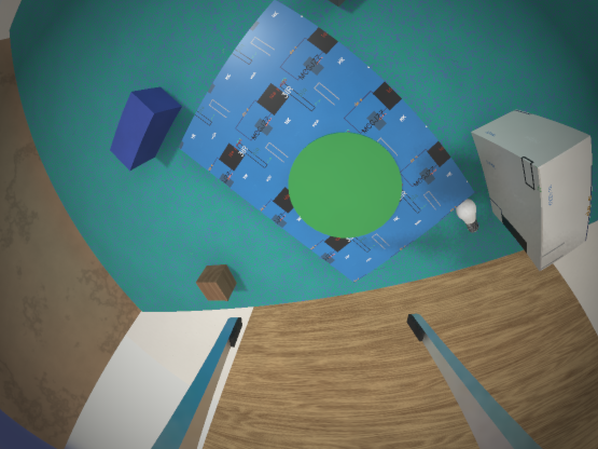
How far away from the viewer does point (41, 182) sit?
273mm

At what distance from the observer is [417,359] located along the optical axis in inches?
17.54

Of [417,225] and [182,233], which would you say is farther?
[182,233]

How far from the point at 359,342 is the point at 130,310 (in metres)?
0.57

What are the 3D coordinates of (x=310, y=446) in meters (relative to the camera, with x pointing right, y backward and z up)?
(0.023, -0.358, -0.477)

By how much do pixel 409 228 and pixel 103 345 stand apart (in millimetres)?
574

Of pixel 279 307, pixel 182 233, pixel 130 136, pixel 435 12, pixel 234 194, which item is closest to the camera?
pixel 435 12

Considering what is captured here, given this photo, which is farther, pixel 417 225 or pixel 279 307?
pixel 279 307

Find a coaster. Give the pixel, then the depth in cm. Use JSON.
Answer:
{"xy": [345, 185], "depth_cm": 17.8}

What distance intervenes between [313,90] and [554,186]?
0.17 metres

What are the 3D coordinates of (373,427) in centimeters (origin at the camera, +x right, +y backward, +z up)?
(15.3, -35.2, -42.0)

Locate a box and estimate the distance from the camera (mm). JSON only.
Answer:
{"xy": [538, 182], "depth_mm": 84}

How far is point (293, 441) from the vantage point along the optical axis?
378 mm

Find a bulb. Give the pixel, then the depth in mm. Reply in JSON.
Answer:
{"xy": [468, 214], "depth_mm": 171}

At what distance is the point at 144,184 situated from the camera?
238 millimetres

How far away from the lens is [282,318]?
2.424 ft

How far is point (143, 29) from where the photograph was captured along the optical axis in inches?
5.59

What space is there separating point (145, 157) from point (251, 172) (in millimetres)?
114

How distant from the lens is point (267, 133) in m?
0.17

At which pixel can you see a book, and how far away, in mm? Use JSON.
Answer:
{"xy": [303, 105], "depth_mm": 155}

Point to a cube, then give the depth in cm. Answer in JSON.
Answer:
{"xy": [217, 283], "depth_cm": 25.5}

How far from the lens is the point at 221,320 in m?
2.07
